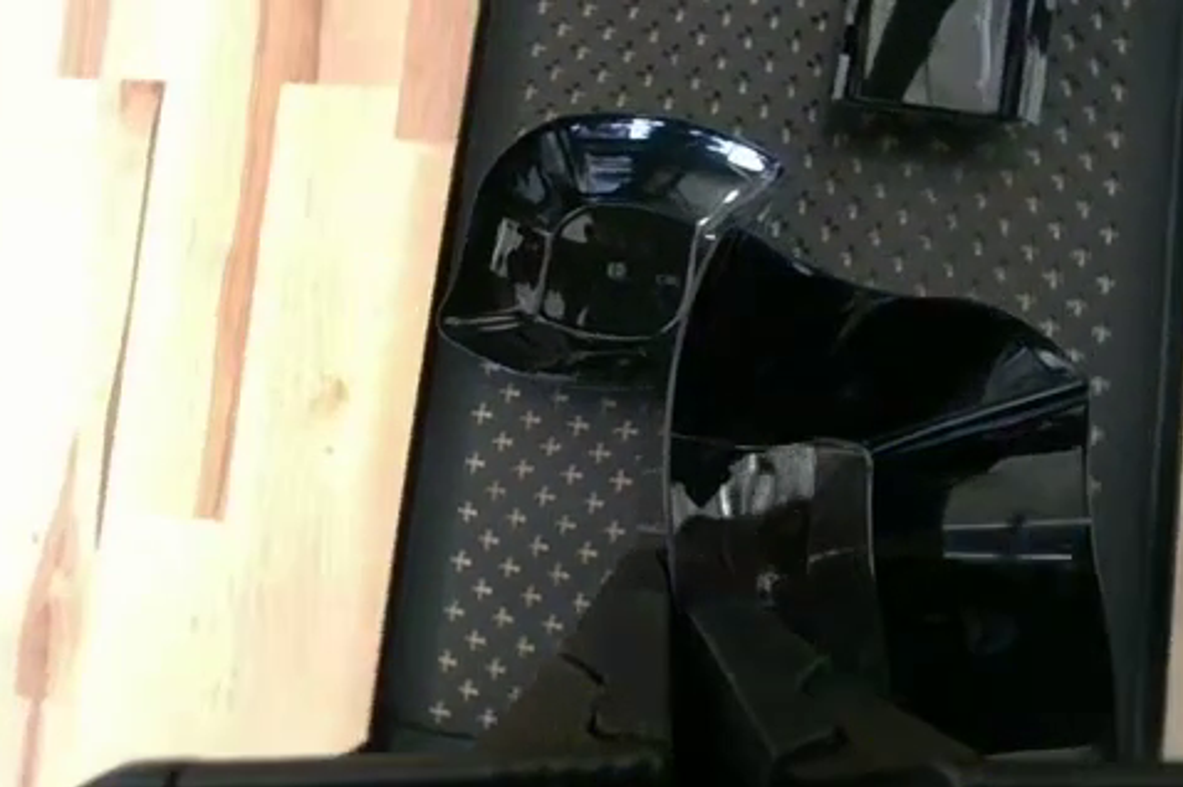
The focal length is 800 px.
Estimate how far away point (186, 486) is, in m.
0.270
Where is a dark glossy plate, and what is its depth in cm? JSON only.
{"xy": [615, 189], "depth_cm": 24.4}
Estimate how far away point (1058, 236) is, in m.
0.253
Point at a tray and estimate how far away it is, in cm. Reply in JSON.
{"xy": [1038, 223], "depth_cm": 25.4}
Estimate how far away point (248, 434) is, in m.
0.270
